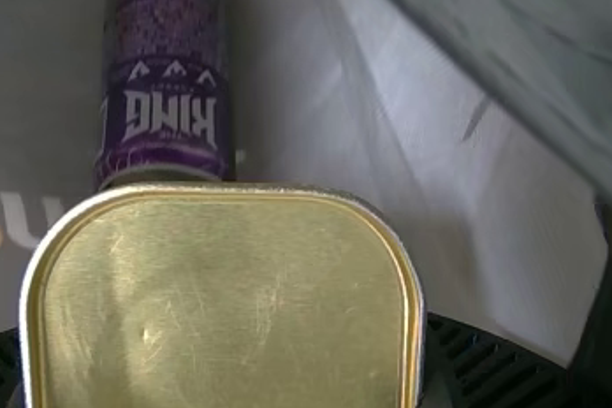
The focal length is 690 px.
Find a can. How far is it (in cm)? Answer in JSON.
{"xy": [166, 104], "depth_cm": 27.2}
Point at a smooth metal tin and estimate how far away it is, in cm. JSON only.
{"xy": [224, 333], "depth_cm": 9.6}
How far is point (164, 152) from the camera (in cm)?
26.2
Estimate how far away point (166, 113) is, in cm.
27.0
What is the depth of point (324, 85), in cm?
32.7
